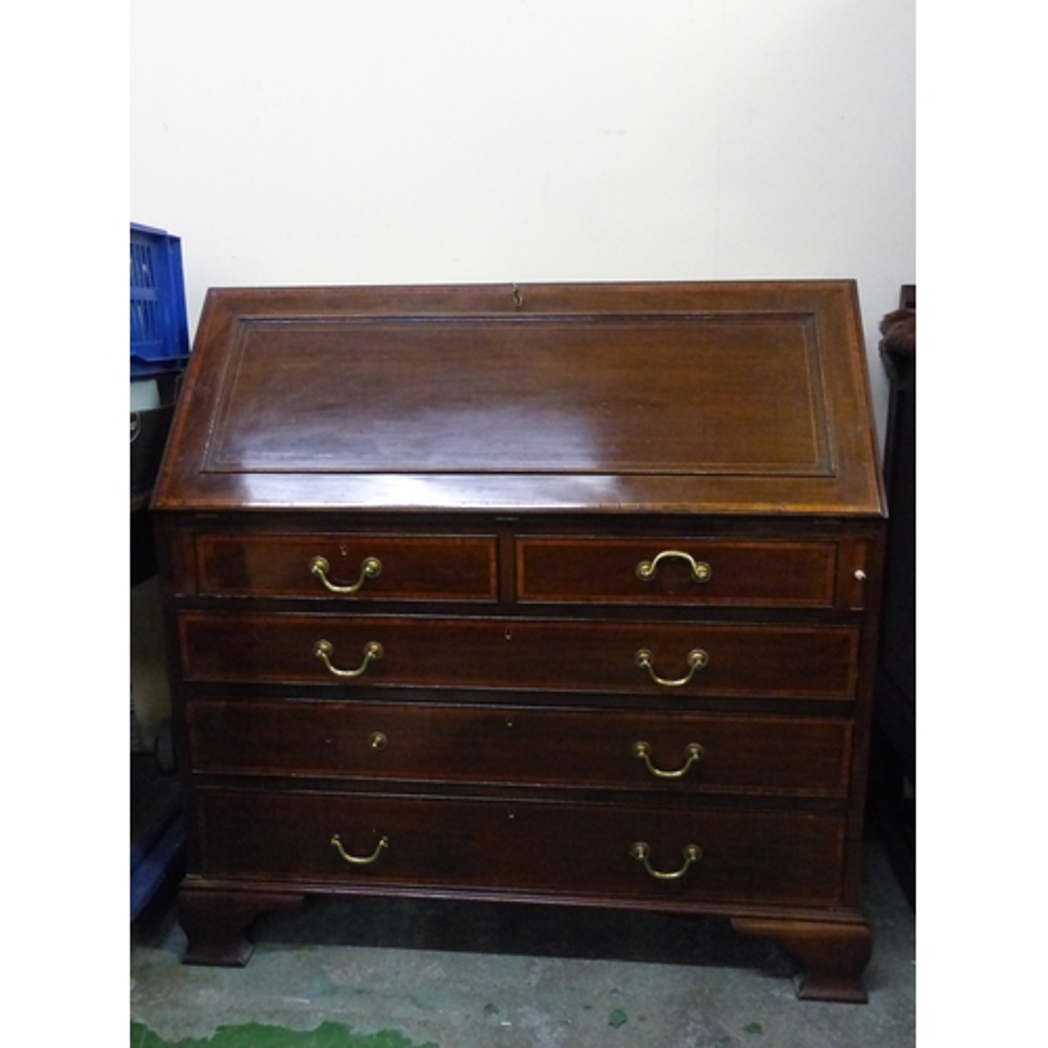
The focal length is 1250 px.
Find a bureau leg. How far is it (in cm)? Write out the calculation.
Location: (820, 954)
Endpoints: (732, 919), (868, 998)
Span in the image = √((868 − 732)² + (998 − 919)²) = 157 px
Real span ≈ 24.7 cm
Distance from the camera = focal length × real span ÷ span in the image = 1250 × 24.7 ÷ 157 = 196.7 cm
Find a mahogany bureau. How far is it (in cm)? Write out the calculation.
Location: (525, 602)
Endpoints: (160, 558), (870, 640)
Span in the image = √((870 − 160)² + (640 − 558)²) = 715 px
Real span ≈ 111.1 cm
Distance from the camera = focal length × real span ÷ span in the image = 1250 × 111.1 ÷ 715 = 194.2 cm
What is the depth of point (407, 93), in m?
2.260
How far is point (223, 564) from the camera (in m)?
1.926
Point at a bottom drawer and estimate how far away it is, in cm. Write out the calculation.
Location: (522, 847)
Endpoints: (202, 835), (837, 860)
Span in the image = √((837 − 202)² + (860 − 835)²) = 635 px
Real span ≈ 100.8 cm
Distance from the camera = focal length × real span ÷ span in the image = 1250 × 100.8 ÷ 635 = 198.4 cm
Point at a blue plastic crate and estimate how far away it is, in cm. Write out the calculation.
Location: (156, 304)
Endpoints: (154, 229), (158, 374)
Span in the image = √((158 − 154)² + (374 − 229)²) = 145 px
Real span ≈ 25.5 cm
Distance from the camera = focal length × real span ÷ span in the image = 1250 × 25.5 ÷ 145 = 219.8 cm
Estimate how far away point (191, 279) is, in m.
2.351
